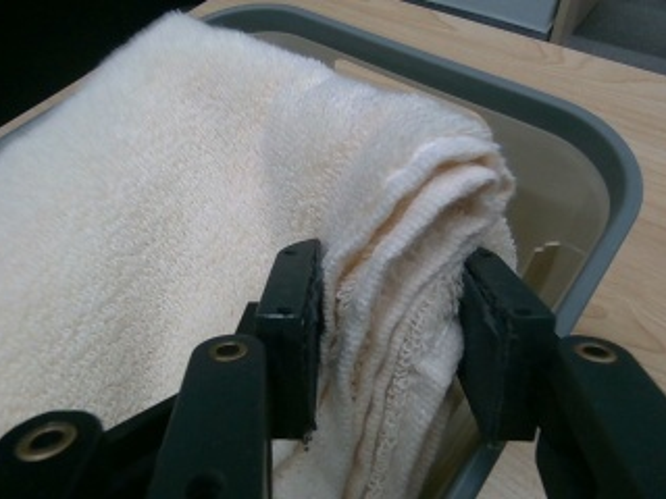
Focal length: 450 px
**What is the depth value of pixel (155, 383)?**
It's about 4.9 inches away.

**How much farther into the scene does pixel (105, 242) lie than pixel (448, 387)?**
The gap is 2.2 inches.

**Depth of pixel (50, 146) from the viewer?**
It's about 6.7 inches away.

